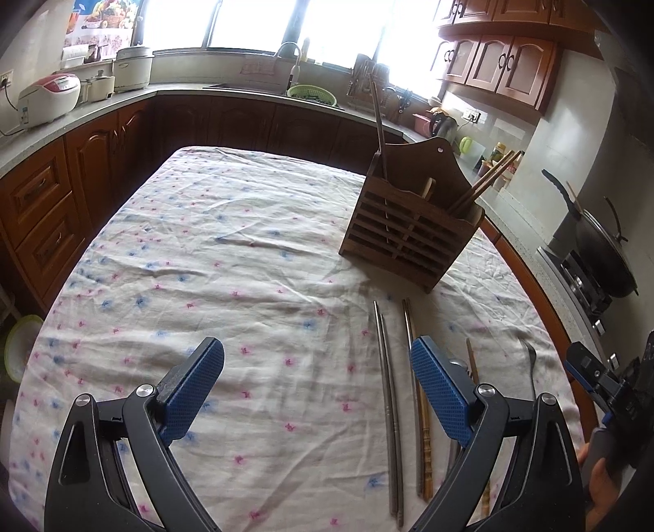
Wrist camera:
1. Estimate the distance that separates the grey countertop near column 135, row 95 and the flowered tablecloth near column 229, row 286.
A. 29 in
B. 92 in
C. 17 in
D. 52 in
D. 52 in
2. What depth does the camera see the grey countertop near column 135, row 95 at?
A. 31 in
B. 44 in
A. 31 in
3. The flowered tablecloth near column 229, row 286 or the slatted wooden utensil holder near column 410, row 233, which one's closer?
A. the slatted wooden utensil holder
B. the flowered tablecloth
B. the flowered tablecloth
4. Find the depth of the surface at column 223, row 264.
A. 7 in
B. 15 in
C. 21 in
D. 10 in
D. 10 in
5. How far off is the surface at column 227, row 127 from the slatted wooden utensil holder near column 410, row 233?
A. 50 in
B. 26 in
A. 50 in
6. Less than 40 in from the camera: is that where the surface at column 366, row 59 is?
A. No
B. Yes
A. No
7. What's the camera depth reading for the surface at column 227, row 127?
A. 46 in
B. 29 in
A. 46 in
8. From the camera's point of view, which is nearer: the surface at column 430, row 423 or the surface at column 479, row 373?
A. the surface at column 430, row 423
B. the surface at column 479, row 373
A. the surface at column 430, row 423
